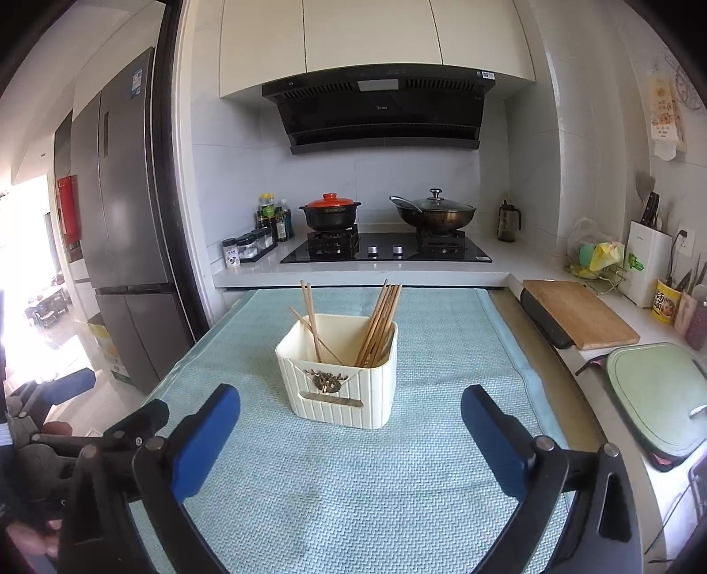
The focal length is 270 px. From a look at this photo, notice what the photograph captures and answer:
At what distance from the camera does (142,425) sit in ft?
0.349

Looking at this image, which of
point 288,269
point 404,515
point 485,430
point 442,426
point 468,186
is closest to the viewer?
point 485,430

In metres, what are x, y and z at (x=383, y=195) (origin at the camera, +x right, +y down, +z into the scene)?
(0.169, -0.543, 1.254)

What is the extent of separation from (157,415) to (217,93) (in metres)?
1.205

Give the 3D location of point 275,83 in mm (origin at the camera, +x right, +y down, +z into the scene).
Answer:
(-283, -845, 746)

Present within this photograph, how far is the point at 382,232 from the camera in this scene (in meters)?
1.308

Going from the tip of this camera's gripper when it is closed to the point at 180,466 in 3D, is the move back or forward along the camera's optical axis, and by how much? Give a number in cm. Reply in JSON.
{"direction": "back", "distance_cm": 6.8}

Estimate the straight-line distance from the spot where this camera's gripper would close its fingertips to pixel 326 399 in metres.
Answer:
0.265

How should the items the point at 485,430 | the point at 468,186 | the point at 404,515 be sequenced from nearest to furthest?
the point at 485,430, the point at 404,515, the point at 468,186

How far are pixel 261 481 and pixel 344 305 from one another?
20.78 inches

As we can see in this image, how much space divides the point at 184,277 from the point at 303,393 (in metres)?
0.768

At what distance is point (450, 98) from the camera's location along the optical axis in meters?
0.821

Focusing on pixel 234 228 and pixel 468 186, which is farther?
pixel 468 186

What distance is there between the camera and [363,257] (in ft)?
3.117

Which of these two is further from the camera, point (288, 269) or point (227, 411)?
point (288, 269)

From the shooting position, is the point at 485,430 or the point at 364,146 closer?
the point at 485,430

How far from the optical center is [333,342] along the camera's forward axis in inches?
18.28

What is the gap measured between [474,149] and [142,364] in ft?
6.862

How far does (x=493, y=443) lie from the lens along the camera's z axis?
81mm

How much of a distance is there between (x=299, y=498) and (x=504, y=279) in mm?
801

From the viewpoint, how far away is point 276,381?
49.7cm

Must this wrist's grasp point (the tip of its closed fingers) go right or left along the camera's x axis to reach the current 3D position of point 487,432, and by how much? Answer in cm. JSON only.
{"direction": "right", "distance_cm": 5.3}

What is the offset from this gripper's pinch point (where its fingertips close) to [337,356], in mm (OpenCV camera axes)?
(-21, 52, 342)

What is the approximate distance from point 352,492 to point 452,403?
223 millimetres

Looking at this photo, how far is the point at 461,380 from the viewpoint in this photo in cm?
44.7

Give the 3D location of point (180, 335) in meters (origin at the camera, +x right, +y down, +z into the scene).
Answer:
(-0.739, 0.132, 1.016)

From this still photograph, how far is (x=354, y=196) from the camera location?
1.279 m
